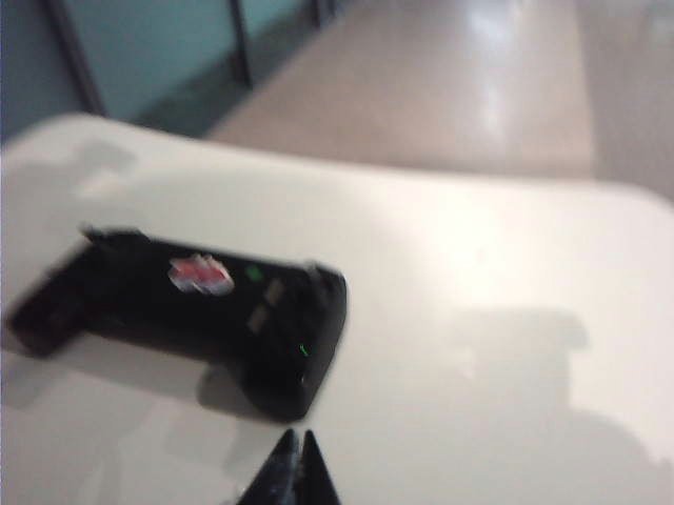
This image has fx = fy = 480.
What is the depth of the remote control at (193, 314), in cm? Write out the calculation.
True size ≈ 21.1 cm
Endpoints: (47, 276), (334, 352)
Apparent size = sqrt((334 - 47)^2 + (352 - 276)^2) = 297 px
Distance = focal length * true size / apparent size = 480 * 21.1 / 297 = 34.1 cm
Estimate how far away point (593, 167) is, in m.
1.715
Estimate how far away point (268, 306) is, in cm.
32.5
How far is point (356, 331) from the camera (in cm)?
33.7
